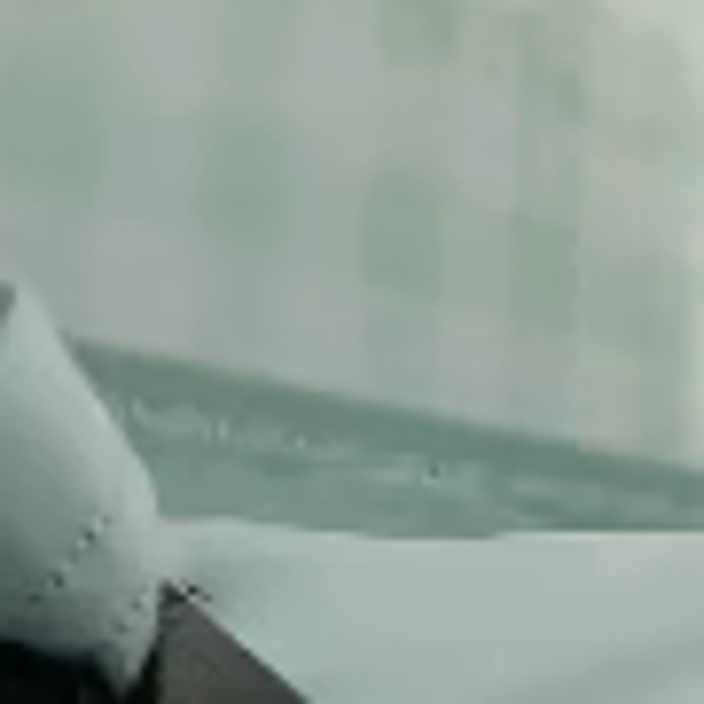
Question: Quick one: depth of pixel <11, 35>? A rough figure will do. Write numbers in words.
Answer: fifty-two centimetres

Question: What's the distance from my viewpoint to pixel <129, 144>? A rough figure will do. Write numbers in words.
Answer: fifty-five centimetres

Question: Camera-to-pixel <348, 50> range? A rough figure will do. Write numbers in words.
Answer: sixty-two centimetres

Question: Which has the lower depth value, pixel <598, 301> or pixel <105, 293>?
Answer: pixel <105, 293>

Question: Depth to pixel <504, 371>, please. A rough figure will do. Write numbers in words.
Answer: sixty-seven centimetres

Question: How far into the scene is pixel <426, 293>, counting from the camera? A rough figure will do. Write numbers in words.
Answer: sixty-four centimetres

